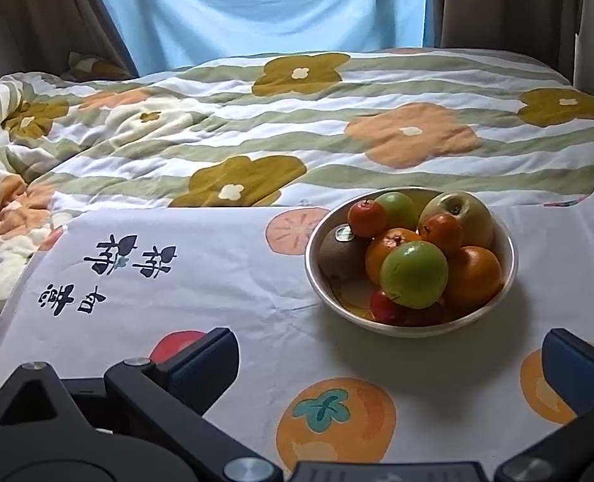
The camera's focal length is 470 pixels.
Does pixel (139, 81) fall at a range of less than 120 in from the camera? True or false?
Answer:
true
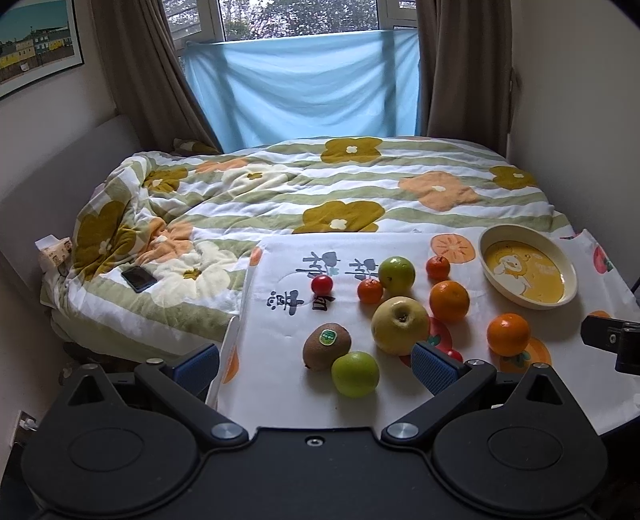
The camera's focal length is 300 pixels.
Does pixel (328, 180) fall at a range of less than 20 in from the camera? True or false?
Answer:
false
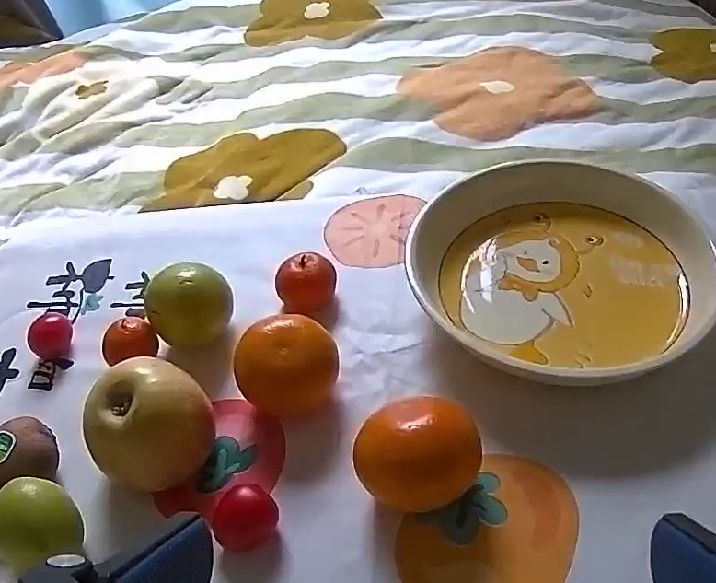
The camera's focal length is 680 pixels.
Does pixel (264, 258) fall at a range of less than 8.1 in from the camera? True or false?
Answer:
false
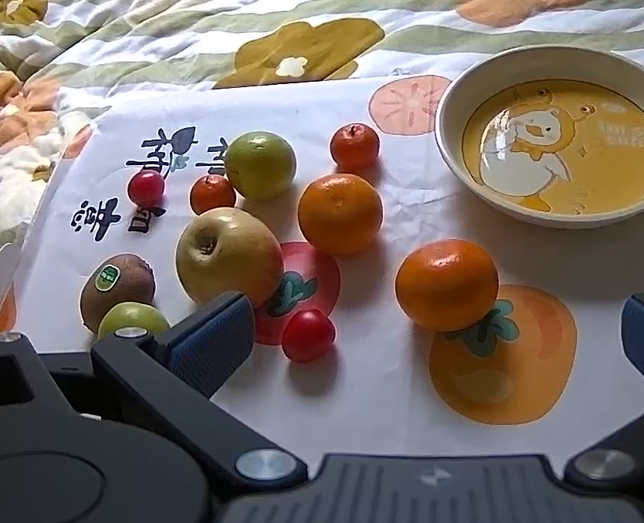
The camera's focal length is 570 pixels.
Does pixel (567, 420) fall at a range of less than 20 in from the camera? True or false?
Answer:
true
